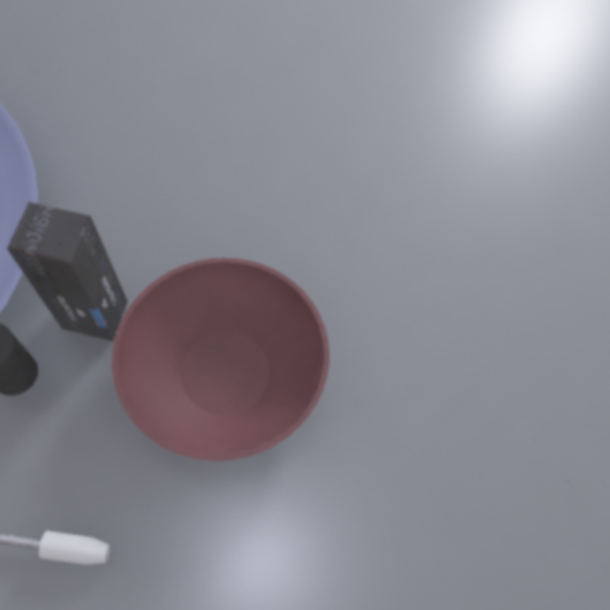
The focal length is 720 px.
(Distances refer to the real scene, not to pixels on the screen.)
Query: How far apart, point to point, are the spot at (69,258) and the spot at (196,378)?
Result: 84 mm
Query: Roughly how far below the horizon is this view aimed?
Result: 65 degrees
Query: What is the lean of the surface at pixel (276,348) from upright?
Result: 56 degrees
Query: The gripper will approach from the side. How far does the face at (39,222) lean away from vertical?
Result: 90 degrees
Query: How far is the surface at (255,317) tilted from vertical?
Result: 54 degrees
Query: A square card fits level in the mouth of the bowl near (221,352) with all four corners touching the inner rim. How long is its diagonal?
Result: 84 mm
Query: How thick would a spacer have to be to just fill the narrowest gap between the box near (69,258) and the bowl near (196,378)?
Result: 9 mm
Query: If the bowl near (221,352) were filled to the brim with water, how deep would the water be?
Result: 24 mm
